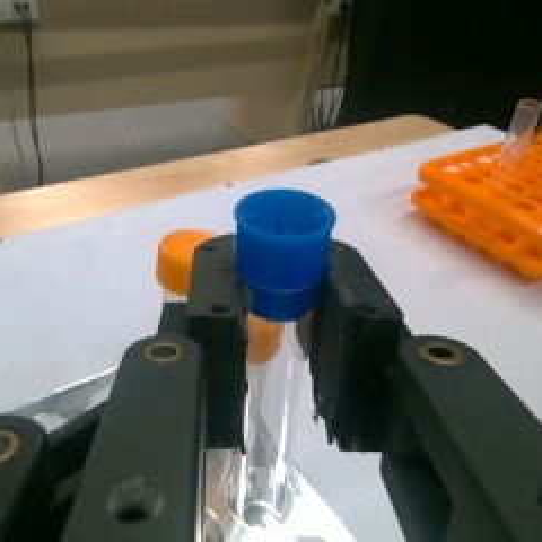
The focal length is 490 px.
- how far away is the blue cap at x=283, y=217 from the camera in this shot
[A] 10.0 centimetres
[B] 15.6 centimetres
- A
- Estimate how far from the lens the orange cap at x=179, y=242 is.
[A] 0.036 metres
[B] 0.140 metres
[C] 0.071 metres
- B
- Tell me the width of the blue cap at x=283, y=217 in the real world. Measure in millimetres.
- 17 millimetres
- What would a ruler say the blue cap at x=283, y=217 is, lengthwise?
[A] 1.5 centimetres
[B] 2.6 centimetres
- B
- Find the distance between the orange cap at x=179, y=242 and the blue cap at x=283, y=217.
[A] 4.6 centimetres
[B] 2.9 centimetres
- A
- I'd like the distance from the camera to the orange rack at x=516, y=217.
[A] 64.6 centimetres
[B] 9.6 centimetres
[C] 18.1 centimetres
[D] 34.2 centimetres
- D
